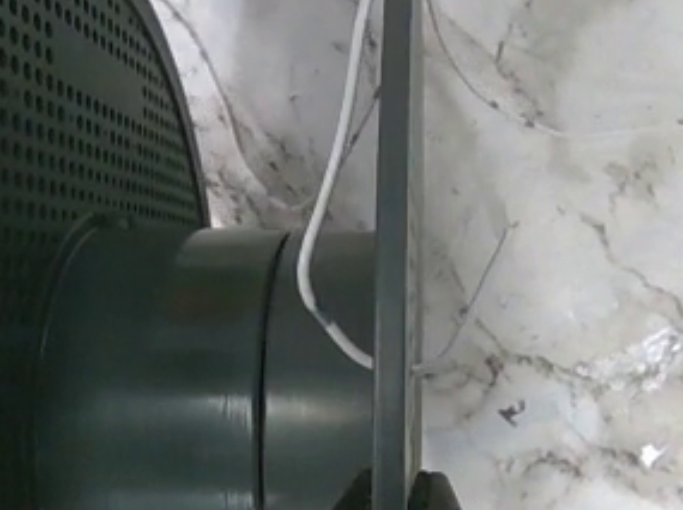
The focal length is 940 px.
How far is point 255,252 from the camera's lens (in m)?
0.18

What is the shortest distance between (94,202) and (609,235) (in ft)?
0.52

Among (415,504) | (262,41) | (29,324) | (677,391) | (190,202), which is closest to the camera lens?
(415,504)

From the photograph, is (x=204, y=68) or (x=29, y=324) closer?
(x=29, y=324)

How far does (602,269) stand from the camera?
28.2 cm

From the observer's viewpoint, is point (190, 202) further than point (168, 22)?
No

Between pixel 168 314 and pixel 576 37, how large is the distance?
0.16m

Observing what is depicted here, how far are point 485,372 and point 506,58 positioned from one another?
0.318ft

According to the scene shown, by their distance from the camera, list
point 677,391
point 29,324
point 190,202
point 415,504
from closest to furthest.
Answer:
point 415,504 → point 29,324 → point 190,202 → point 677,391

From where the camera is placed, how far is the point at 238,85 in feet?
1.01

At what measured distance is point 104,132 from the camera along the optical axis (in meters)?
0.19

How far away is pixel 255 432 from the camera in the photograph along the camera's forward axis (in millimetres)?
159

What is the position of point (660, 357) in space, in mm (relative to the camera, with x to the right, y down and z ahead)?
(99, 32, 281)

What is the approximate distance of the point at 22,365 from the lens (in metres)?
0.16

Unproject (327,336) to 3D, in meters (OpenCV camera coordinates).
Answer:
(-0.002, 0.014, 0.162)

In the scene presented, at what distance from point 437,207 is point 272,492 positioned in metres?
0.15

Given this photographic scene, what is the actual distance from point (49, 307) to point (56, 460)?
2.6cm

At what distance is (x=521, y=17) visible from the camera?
277 millimetres

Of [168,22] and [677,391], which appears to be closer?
[677,391]

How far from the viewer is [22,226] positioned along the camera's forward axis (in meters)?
0.16

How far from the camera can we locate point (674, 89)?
0.27 meters

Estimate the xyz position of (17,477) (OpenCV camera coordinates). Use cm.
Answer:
(-5.2, 3.6, 15.4)
